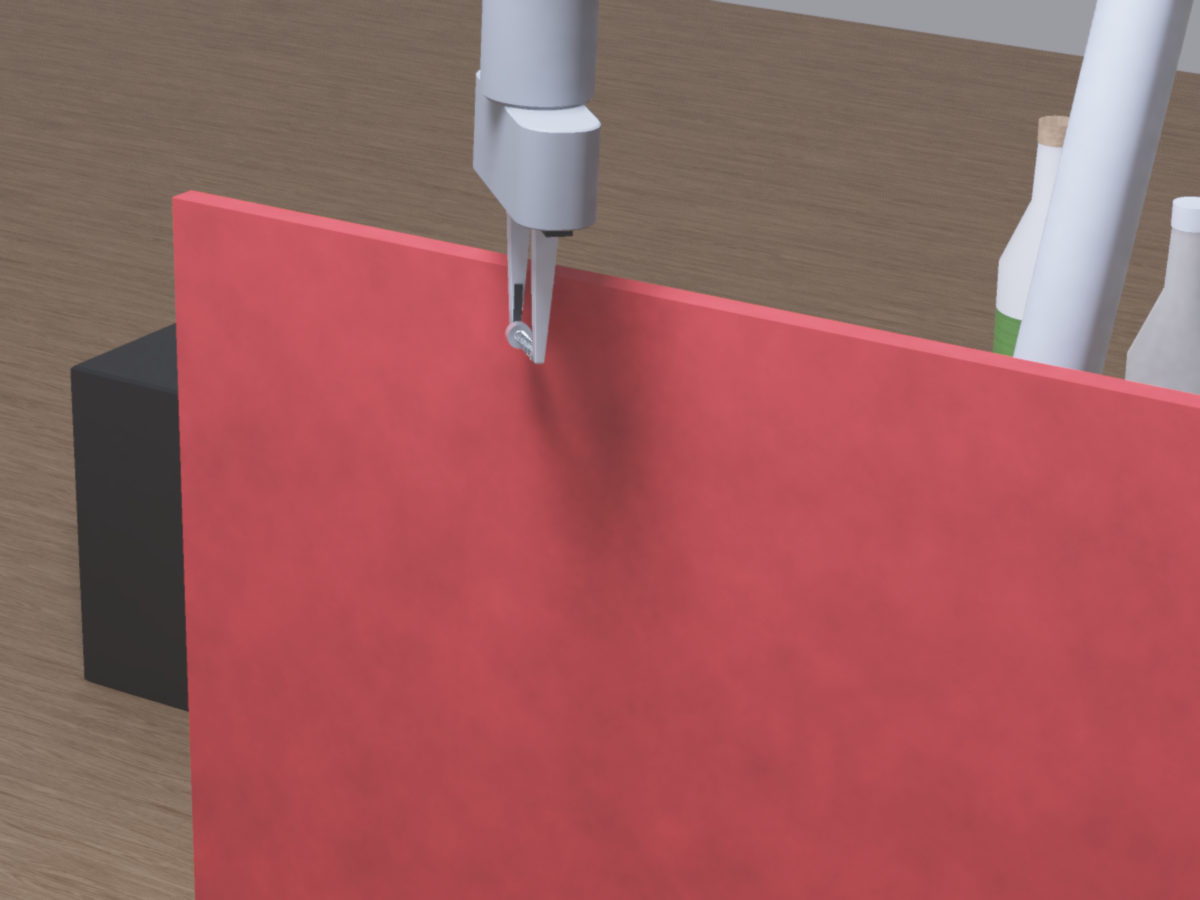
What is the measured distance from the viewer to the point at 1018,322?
7.919 feet

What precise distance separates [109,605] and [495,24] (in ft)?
7.252

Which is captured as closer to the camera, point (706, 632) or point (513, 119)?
point (513, 119)

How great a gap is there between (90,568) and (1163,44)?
2259 mm

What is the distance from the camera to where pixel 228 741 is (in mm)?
2154

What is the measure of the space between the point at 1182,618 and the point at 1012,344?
708 mm

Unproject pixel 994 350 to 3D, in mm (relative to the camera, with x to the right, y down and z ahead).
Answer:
(310, -78, 2449)

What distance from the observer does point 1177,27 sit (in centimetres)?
187.1

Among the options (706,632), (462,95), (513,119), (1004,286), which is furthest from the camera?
(462,95)

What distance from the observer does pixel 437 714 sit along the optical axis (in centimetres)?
204.6

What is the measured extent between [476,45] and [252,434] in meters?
5.155

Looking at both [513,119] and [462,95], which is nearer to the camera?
[513,119]

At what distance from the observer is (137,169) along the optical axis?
6.124m

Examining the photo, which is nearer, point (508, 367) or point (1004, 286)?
point (508, 367)

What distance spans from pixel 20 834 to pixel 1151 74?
2065 mm

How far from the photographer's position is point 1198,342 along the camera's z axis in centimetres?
219.1

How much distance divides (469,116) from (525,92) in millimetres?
4795

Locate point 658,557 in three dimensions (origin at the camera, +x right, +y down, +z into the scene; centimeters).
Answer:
(3.6, 6.6, 191.4)

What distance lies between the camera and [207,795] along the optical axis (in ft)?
7.154

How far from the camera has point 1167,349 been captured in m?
2.194

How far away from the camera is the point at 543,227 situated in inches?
69.66

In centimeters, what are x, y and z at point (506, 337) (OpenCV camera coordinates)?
(-5.7, -6.8, 188.9)

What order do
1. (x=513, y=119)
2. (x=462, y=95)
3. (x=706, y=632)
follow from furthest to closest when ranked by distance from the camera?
(x=462, y=95)
(x=706, y=632)
(x=513, y=119)
